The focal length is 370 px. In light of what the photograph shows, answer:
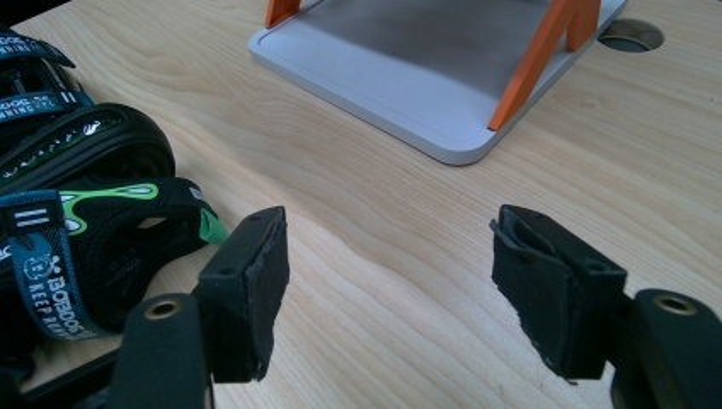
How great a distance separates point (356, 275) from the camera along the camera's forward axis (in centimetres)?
20.2

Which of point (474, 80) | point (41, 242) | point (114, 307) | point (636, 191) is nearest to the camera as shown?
point (41, 242)

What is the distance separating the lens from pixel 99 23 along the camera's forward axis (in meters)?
0.415

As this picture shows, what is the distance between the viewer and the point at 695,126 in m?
0.238

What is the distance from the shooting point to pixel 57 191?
0.527 ft

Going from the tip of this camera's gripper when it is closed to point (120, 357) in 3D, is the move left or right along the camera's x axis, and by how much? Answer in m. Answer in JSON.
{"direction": "left", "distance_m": 0.045}

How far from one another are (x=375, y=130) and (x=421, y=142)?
39mm

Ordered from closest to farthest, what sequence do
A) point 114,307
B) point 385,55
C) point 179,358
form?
1. point 179,358
2. point 114,307
3. point 385,55

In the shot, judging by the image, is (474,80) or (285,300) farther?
(474,80)

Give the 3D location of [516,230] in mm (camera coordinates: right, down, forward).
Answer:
(39, 6, 92)

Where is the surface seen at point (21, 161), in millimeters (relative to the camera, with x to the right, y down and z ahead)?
(-162, -21, 176)

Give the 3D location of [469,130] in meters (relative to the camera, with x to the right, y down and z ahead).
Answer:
(0.071, -0.049, 0.239)

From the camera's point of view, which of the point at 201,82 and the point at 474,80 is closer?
the point at 474,80

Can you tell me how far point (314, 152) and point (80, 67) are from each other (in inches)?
11.29

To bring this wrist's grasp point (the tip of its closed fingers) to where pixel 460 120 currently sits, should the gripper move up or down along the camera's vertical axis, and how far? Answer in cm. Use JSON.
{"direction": "up", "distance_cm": 6.5}

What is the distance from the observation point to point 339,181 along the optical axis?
0.241 meters

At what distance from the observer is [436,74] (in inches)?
10.95

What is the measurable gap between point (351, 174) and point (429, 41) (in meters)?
0.145

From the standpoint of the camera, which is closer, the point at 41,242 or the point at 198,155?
the point at 41,242

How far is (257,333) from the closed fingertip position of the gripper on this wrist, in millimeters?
51

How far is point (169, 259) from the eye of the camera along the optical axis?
0.720ft

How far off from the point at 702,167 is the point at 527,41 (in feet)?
0.481

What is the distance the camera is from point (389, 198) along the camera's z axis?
9.01 inches

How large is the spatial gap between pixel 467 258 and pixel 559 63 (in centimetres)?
17.3

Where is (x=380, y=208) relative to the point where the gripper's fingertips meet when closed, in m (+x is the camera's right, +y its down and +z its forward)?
(0.004, -0.006, 0.113)

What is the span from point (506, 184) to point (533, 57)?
0.076m

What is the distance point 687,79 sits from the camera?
26.3 centimetres
